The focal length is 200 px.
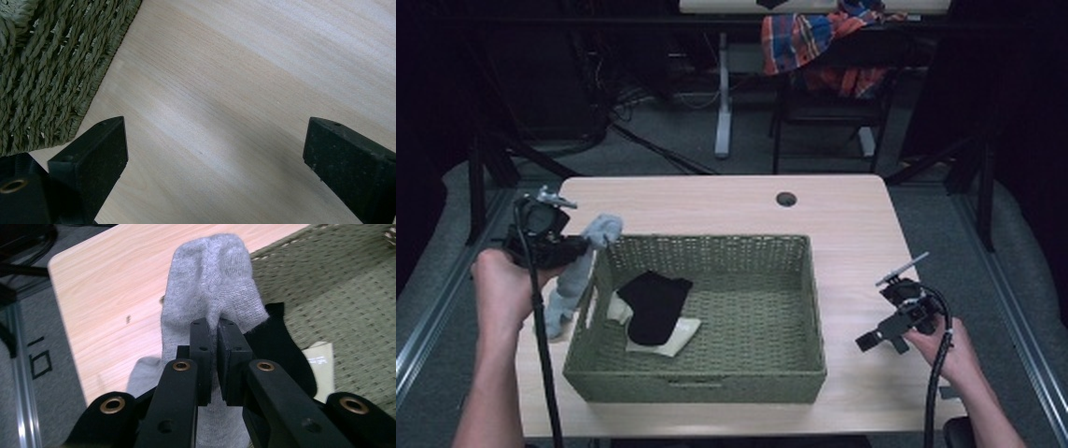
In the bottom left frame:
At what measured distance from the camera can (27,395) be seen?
1.015m

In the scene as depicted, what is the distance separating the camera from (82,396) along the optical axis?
98.0 cm

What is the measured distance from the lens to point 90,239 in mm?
427

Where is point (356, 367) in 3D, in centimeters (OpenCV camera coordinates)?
(22.4, 4.4, 28.3)

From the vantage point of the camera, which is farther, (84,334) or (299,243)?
(84,334)

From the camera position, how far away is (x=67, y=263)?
1.358 feet

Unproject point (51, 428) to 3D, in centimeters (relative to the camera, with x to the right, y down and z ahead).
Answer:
(-69.1, 43.8, 94.9)

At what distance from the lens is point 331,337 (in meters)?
0.300

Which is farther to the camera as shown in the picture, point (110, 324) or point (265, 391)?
point (110, 324)

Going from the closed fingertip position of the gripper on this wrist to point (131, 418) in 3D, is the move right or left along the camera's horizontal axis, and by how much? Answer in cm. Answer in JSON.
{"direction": "left", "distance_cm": 2.9}

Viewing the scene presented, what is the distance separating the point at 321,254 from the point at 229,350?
30.4 cm

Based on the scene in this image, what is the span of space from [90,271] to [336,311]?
44.7 cm

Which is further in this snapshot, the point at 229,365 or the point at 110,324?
the point at 110,324

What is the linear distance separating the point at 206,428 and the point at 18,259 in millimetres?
1771

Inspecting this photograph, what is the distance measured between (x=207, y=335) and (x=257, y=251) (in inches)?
6.82

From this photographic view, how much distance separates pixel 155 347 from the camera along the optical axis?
333mm

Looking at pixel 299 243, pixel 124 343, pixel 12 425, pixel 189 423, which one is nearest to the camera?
pixel 189 423

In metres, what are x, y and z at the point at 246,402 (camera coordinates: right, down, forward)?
(0.020, 0.027, 0.082)

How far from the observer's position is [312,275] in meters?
0.335

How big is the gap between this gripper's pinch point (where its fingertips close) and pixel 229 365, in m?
0.029

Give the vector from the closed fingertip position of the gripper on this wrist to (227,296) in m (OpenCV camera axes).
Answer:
(0.008, -0.027, 0.015)

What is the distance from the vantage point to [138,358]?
1.087 ft

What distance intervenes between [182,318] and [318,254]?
26.7cm

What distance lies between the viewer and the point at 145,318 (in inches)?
13.90

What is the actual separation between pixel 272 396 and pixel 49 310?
1.419 metres

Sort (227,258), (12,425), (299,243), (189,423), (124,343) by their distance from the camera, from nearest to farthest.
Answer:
(189,423), (227,258), (299,243), (124,343), (12,425)

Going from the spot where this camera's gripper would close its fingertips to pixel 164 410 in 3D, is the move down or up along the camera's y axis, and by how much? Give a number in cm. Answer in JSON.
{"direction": "down", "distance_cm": 1.9}
